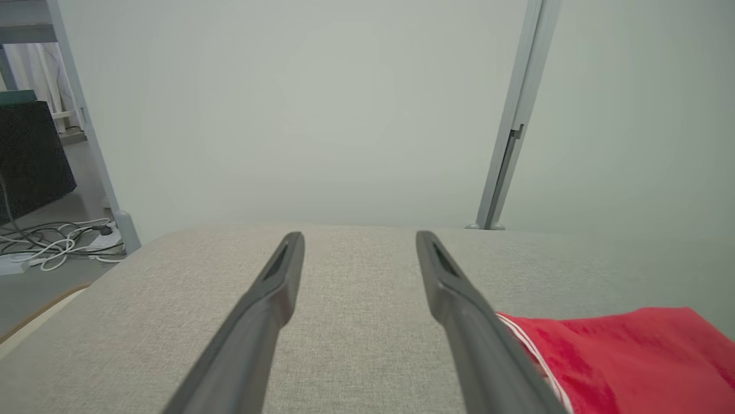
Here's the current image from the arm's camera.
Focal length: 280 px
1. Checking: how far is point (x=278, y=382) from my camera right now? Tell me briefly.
I'd say 8.2 in.
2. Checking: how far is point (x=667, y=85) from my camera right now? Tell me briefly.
I'd say 24.5 in.
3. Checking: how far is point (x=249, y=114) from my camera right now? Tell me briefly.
I'd say 25.2 in.
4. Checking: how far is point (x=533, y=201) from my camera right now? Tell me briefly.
I'd say 29.6 in.
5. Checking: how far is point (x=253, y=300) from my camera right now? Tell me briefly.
I'd say 2.8 in.
